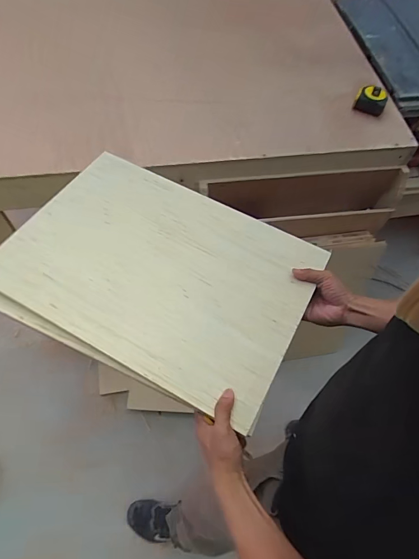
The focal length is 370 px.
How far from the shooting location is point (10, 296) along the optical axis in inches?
24.92

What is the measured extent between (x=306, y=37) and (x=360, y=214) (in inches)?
23.62

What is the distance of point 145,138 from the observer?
3.548 ft

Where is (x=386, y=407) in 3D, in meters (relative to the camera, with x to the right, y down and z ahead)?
(0.253, 0.184, 0.536)

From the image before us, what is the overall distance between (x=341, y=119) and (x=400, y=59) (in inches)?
14.12

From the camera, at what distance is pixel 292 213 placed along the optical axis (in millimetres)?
1058

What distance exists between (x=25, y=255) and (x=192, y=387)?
38.3 centimetres

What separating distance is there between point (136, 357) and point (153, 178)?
0.393 m

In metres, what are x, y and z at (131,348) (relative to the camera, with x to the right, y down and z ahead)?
(-0.124, 0.110, 0.593)

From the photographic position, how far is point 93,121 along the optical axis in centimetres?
104.1

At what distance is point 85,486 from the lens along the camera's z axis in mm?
1318

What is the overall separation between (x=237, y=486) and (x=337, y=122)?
92.9cm

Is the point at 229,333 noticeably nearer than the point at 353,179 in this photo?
Yes

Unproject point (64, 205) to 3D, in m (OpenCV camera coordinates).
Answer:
(-0.286, -0.146, 0.734)

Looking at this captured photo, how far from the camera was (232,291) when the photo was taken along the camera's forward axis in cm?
66.7

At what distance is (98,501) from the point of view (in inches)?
51.48

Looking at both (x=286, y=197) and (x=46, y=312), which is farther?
(x=286, y=197)

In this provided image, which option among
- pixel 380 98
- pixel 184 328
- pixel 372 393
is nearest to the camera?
pixel 372 393

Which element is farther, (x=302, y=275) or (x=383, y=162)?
(x=383, y=162)

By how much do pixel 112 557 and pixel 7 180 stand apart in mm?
1232

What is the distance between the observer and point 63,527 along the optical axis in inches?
49.42

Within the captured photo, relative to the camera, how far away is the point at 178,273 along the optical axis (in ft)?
2.211

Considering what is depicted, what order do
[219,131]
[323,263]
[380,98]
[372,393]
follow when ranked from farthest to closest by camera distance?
[219,131], [380,98], [323,263], [372,393]
